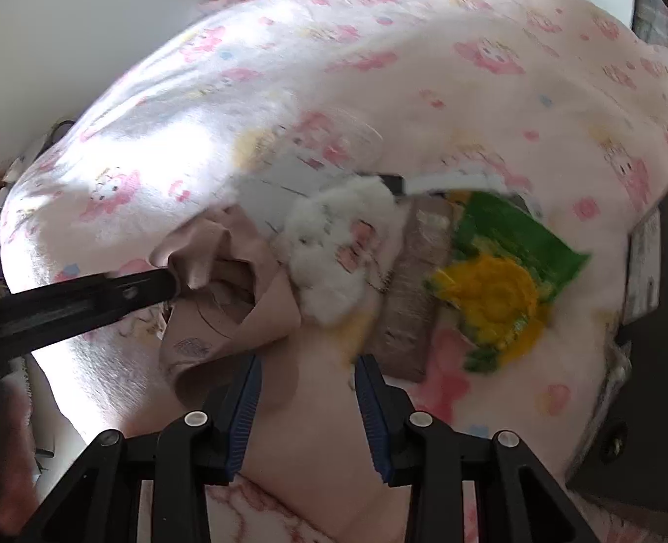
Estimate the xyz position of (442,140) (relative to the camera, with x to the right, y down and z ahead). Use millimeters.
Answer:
(96, -112, 231)

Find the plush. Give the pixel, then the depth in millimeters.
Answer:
[336,252], 183 millimeters

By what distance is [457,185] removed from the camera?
0.203m

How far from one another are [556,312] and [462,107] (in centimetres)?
20.4

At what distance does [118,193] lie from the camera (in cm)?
25.3

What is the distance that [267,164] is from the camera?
0.240 metres

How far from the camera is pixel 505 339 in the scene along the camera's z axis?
14.1cm

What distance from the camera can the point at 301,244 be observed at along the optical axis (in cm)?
17.9

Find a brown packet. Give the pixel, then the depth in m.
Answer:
(414, 301), 0.179 m

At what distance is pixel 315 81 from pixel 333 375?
0.961 feet

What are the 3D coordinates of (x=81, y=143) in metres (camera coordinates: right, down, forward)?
(-0.390, -0.209, 0.318)

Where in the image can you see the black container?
(665,291)

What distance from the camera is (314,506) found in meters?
0.132

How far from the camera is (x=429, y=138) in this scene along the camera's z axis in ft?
0.768

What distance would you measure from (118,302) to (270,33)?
0.477 m

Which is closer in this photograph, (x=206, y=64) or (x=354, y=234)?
(x=354, y=234)

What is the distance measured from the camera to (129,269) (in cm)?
20.6

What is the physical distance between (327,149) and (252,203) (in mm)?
78

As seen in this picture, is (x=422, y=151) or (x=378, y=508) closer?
(x=378, y=508)

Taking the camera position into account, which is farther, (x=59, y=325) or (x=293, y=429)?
(x=293, y=429)

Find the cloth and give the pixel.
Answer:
[233, 301]
